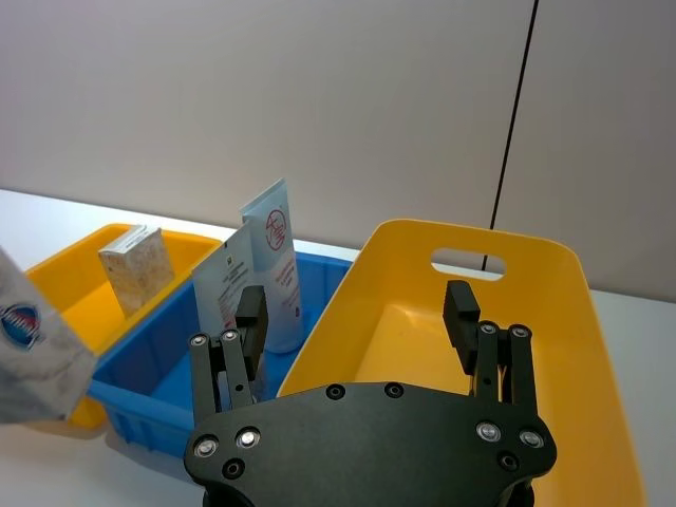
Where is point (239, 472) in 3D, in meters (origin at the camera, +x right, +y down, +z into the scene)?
(-0.025, 0.056, 0.104)

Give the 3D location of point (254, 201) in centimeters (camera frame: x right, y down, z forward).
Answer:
(-7.0, -4.1, 33.9)

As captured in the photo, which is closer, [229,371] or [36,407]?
[229,371]

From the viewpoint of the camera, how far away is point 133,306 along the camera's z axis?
1.427ft

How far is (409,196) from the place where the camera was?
0.575 metres

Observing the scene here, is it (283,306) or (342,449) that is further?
(283,306)

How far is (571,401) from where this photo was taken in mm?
309

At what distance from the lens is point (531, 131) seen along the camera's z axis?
1.596 feet

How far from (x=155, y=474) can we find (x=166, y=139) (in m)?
0.496

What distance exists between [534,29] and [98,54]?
0.598 metres

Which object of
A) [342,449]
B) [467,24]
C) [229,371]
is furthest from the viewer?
[467,24]

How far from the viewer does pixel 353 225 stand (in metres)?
0.624

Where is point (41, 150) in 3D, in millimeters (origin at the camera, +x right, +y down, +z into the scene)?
(-543, -184, 749)

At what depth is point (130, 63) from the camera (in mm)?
606

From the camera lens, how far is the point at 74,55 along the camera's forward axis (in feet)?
2.062

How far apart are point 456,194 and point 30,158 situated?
77.3cm

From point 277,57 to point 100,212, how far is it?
0.437 m

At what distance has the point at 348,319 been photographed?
36.7 cm

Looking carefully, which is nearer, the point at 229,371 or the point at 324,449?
the point at 324,449

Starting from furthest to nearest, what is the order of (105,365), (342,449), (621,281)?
(621,281), (105,365), (342,449)

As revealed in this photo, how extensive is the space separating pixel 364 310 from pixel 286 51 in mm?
345

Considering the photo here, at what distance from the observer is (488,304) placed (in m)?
0.455

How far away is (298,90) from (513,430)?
1.711ft
